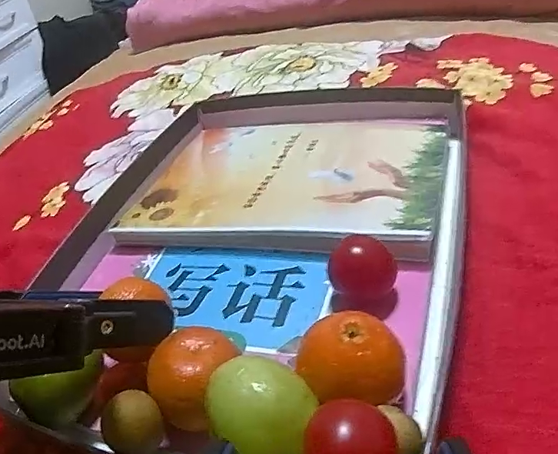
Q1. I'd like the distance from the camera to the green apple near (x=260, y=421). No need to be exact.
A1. 14 centimeters

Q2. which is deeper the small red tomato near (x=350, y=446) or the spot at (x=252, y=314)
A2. the spot at (x=252, y=314)

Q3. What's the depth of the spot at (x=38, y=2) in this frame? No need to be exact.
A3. 183 centimeters

